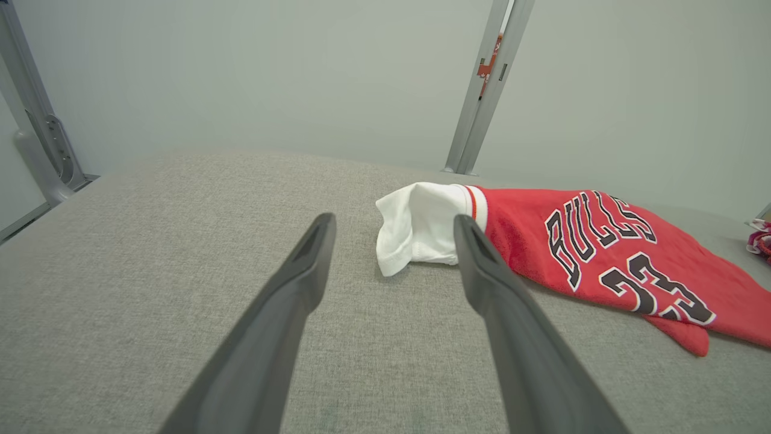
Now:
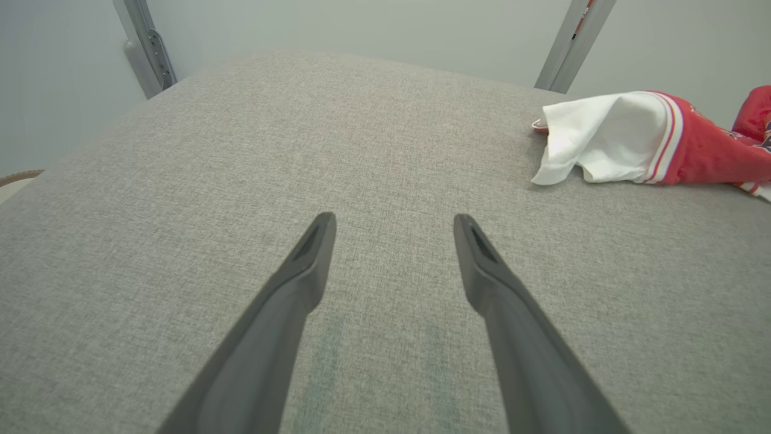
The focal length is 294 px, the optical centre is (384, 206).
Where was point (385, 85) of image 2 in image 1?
[296, 194]
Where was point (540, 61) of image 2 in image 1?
[447, 139]
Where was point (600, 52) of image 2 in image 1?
[495, 131]
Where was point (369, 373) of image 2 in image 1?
out of view
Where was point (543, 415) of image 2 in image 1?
on the gripper
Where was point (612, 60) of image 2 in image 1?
[506, 136]
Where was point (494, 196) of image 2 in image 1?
[399, 319]
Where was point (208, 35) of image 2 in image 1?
[116, 120]
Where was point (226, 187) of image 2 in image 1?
[106, 354]
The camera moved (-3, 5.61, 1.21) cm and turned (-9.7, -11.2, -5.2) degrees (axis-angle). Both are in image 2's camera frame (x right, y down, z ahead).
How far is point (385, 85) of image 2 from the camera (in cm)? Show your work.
Same point in image 1: (296, 194)
Lens distortion: small
Corrected for the turn = (296, 194) rotated by (9.7, 11.2, 5.2) degrees = (358, 139)
Shift in y = 139 - 85 = 54 px
Pixels from centre = 139 - 206 = -67 px
Depth = (focal length · move down - pixels from centre · move ahead) / shift = (294 · 5.61 - (-67) · 1.21) / 54 = (1649.34 - (-81.07)) / 54 = 1730.41 / 54 = 32.0 cm
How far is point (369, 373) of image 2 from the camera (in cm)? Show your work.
Same point in image 1: out of view, so can't triangulate
Depth by eye ≈ 13.3 cm
